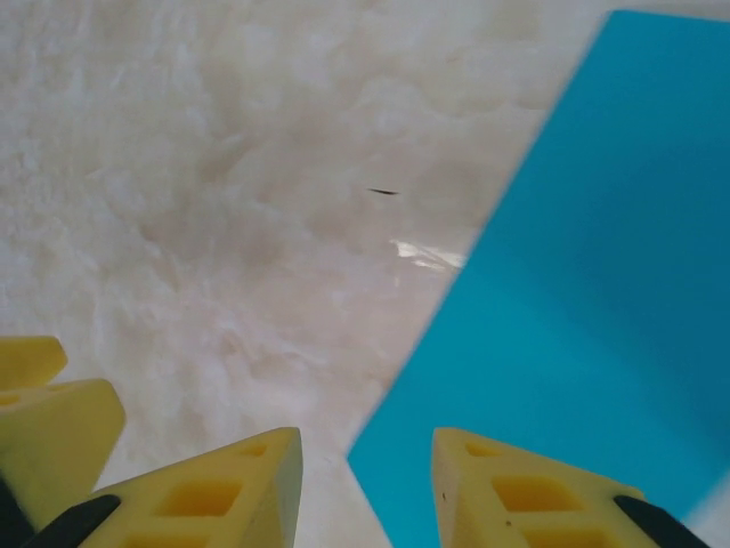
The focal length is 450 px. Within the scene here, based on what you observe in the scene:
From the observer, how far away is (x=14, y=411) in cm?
9.6

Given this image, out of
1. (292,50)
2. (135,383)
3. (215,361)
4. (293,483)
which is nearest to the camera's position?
(293,483)

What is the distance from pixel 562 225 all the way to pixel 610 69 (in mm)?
52

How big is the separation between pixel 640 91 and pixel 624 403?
3.94 inches

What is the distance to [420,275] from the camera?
180 mm

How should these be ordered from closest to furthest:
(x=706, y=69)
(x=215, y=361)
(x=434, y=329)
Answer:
(x=706, y=69) → (x=434, y=329) → (x=215, y=361)

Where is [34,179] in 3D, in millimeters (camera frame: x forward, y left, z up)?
(333, 248, 74)

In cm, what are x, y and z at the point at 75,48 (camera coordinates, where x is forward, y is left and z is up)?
(30.3, 19.8, 15.7)

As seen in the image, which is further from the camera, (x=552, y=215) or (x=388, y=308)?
(x=388, y=308)

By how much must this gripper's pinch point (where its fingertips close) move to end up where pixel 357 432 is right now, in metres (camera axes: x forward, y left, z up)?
(0.101, 0.004, -0.031)

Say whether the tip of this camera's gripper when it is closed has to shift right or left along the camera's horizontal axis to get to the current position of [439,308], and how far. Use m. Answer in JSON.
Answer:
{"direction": "right", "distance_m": 0.028}

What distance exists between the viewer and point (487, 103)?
0.542 feet

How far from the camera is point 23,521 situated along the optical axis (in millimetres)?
85

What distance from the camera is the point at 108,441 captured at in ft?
0.361

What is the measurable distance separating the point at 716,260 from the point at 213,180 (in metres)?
0.218

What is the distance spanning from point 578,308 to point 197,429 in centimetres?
20.3

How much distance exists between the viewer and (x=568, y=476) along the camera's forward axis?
2.70 inches

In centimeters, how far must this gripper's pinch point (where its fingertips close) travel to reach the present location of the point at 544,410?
9.0

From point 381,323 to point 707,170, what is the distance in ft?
0.400

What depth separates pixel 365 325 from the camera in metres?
0.192

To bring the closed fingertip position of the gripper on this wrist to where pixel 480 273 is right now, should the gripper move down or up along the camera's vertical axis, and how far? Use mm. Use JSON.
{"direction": "up", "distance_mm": 37}

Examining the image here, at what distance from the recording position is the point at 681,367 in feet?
0.449

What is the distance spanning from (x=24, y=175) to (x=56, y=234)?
66 millimetres

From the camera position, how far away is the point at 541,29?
15.6cm

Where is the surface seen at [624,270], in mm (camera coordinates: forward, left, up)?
(144, -84, 3)

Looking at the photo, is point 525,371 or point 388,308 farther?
point 388,308

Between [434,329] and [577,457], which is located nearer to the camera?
[577,457]
